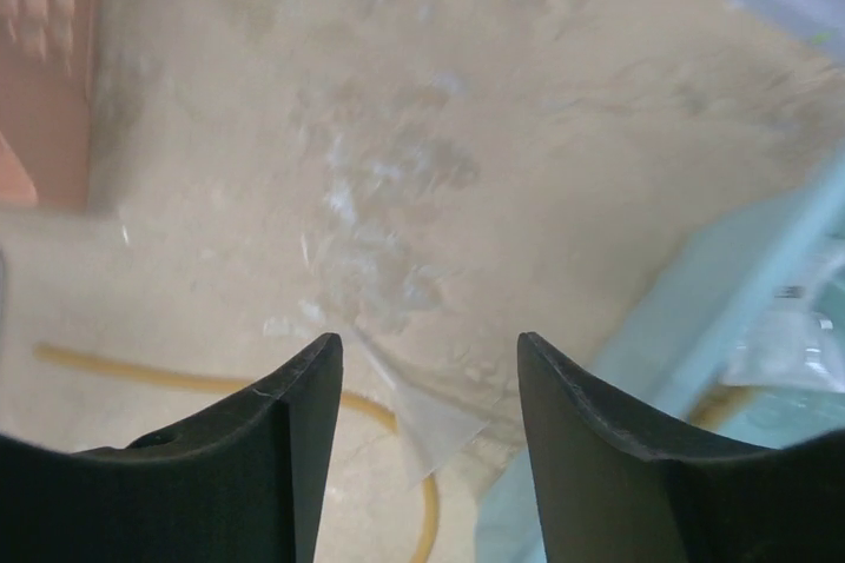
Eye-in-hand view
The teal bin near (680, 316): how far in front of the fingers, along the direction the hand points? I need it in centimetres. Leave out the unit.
7.0
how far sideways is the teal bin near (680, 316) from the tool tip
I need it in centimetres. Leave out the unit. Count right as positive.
12.7
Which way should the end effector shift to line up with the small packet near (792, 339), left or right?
right
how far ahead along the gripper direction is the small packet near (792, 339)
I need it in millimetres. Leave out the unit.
60
